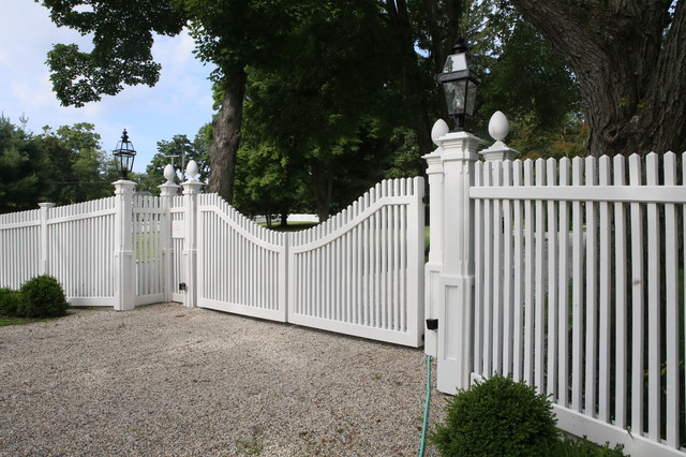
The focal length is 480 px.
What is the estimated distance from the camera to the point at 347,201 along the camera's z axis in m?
31.5

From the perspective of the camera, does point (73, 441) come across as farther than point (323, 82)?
No

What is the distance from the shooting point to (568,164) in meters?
3.05

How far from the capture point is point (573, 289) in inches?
121

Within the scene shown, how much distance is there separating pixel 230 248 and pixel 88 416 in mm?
3807

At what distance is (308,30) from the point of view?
13586 mm

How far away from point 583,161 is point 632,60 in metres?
1.20

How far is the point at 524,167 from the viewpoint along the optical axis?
131 inches

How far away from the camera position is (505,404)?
2709 millimetres

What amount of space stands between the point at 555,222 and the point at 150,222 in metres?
6.75

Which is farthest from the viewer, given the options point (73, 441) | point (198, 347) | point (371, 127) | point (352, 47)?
point (371, 127)

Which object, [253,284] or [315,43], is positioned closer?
[253,284]

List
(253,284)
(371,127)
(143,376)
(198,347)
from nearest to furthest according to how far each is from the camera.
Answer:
1. (143,376)
2. (198,347)
3. (253,284)
4. (371,127)

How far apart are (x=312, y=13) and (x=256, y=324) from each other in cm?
1001

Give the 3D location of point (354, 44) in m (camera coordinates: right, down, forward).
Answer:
(0.31, -5.13, 13.36)

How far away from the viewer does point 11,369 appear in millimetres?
4754

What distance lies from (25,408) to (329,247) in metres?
3.41

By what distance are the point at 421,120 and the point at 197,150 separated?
57.6m

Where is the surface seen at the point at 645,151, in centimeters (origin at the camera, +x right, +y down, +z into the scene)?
(222, -56, 350)

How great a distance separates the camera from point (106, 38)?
12406 mm

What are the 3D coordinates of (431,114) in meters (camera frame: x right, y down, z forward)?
(2.98, -3.85, 16.12)

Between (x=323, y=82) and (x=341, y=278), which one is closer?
(x=341, y=278)

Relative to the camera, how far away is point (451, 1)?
39.1 ft
